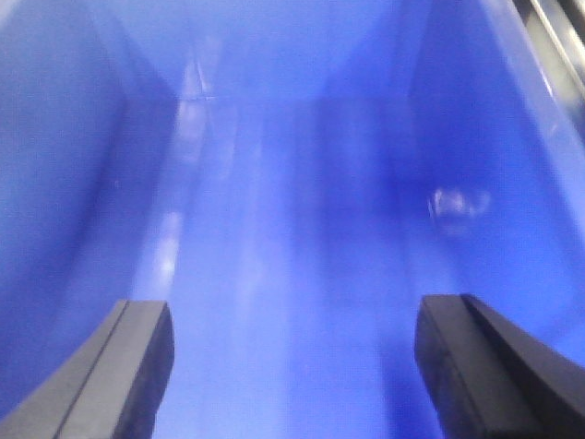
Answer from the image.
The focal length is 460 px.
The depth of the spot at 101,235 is forty centimetres.
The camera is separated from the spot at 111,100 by forty-five centimetres.
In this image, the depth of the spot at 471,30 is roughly thirty-two centimetres.
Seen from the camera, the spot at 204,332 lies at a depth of thirty-four centimetres.
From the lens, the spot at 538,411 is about eight centimetres away.
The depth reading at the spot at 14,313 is thirty-one centimetres.
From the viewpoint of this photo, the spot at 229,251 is thirty-eight centimetres away.
